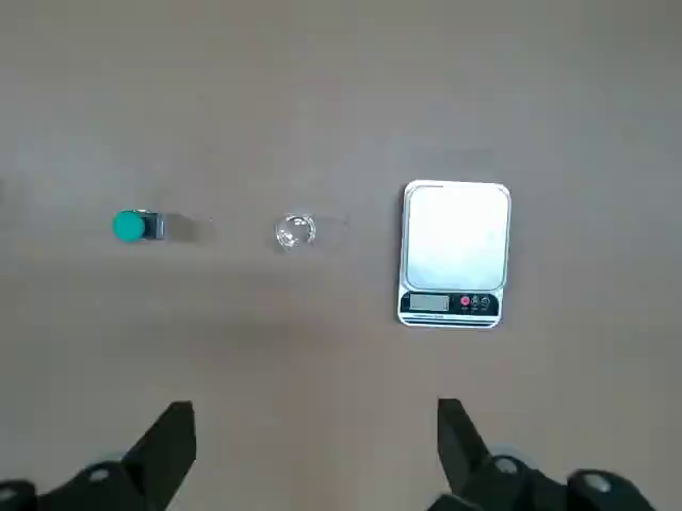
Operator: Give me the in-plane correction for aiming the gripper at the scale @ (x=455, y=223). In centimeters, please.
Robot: 16.0 to the right, 5.4 up
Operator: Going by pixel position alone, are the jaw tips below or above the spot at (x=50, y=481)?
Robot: above
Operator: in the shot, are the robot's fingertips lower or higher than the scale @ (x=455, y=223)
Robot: lower
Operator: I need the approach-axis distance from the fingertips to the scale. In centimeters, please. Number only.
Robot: 41.0
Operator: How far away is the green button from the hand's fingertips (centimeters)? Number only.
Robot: 44.5
